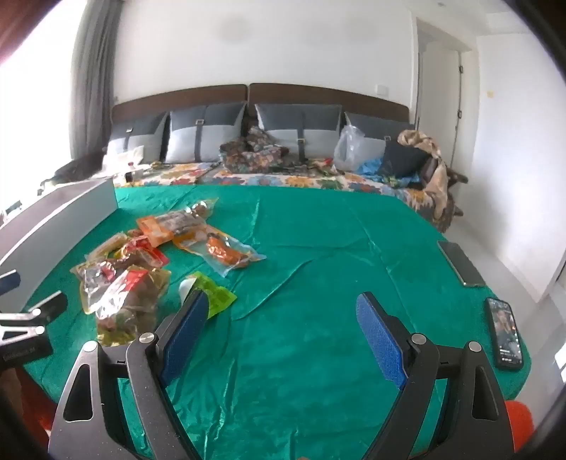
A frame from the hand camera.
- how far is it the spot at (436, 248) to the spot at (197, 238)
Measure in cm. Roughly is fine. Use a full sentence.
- The segment joining the spot at (436, 248) and the spot at (197, 238) has a length of 54 cm.
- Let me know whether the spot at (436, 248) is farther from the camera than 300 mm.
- Yes.
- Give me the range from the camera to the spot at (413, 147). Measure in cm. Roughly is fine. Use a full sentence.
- In camera coordinates, the spot at (413, 147) has a depth of 116 cm.
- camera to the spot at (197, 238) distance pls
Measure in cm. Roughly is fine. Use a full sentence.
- The z-distance from the camera to the spot at (197, 238) is 41 cm.
